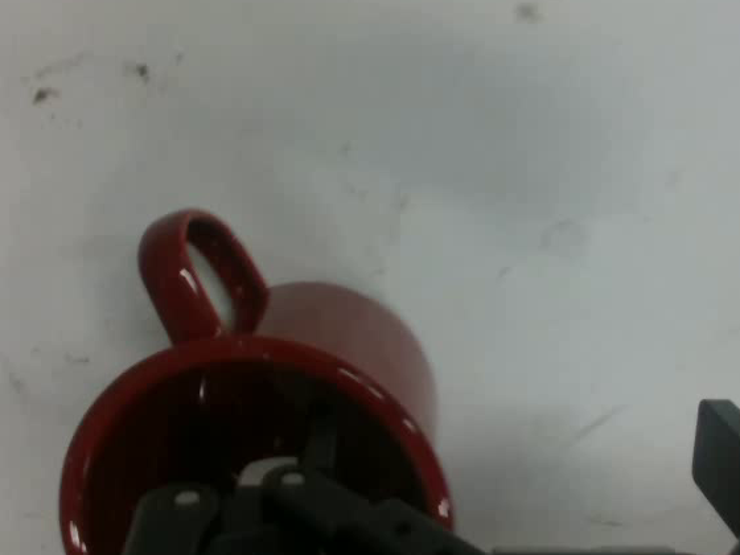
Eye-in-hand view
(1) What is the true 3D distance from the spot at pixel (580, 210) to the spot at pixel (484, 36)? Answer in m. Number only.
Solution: 0.065
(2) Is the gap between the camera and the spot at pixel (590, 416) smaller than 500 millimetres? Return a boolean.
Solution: true
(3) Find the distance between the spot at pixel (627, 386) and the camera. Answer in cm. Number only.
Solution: 27.8
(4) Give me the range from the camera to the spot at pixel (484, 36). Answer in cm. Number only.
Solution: 25.8
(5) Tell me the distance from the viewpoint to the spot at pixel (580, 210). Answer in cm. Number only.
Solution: 26.7
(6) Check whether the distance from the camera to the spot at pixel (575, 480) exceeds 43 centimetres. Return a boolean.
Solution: false
